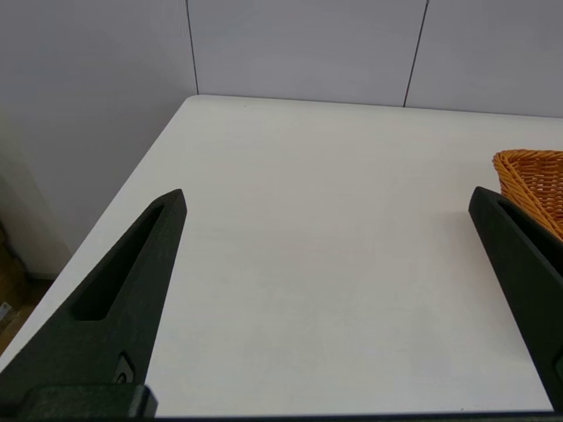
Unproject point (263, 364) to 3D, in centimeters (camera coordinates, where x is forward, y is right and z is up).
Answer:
(31.1, -1.4, -12.6)

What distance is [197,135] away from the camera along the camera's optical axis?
2.005ft

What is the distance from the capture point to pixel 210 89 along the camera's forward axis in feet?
2.480

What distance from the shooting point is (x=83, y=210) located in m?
1.052

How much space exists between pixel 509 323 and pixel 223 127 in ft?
1.622

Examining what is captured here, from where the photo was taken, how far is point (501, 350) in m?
0.325

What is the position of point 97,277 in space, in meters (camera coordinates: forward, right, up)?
(0.085, -0.040, -0.015)

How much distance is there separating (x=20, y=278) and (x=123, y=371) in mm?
1471

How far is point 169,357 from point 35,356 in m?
0.268

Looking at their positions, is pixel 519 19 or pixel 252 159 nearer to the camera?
pixel 252 159

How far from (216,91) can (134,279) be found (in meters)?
0.722

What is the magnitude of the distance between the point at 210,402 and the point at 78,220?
94.9 cm

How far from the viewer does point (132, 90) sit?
2.588 ft

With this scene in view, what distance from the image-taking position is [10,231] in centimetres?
117.6

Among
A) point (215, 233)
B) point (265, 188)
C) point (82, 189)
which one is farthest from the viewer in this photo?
point (82, 189)

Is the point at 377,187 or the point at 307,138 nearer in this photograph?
the point at 377,187

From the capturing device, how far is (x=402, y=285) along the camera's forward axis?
381 mm

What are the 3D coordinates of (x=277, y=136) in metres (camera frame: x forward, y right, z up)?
(0.617, -0.005, 0.120)

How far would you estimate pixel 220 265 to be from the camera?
0.396 m

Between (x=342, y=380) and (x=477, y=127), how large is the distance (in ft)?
1.889

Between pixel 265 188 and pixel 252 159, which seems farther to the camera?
pixel 252 159

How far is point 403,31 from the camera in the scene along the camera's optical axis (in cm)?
65.3

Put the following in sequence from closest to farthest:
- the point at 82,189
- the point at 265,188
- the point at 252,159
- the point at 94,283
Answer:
1. the point at 94,283
2. the point at 265,188
3. the point at 252,159
4. the point at 82,189
